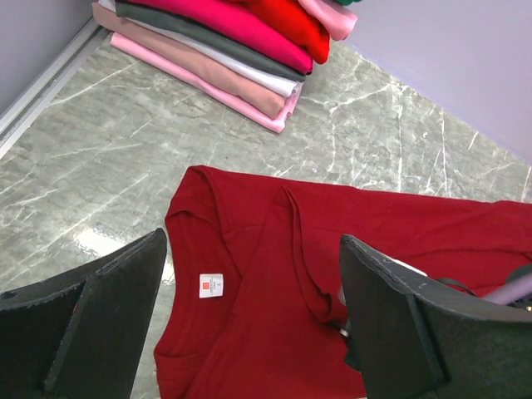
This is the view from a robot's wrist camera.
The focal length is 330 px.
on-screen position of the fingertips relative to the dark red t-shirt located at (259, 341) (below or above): Above.
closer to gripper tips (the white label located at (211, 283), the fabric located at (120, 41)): The white label.
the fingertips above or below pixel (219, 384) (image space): Above.
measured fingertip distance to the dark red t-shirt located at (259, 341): 24.4cm.
